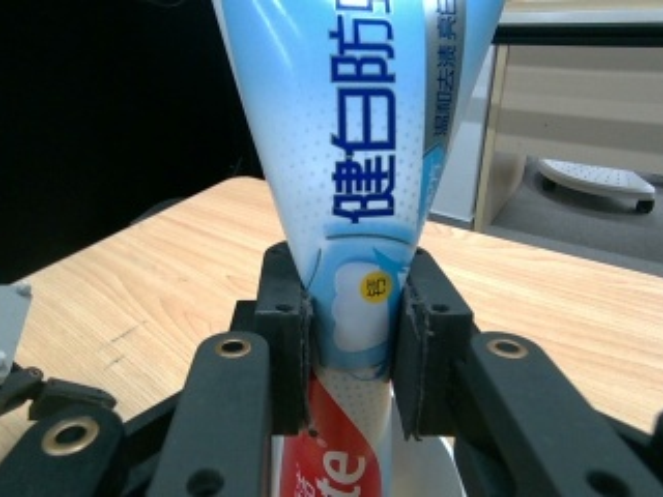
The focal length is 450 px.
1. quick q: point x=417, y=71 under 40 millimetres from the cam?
nope
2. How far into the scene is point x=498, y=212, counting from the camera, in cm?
175.7 centimetres
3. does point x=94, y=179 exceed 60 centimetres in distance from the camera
yep
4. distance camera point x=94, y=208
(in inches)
57.8 inches
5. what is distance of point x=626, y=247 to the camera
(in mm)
1518 millimetres
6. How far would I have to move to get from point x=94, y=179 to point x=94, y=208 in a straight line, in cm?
10.3 centimetres
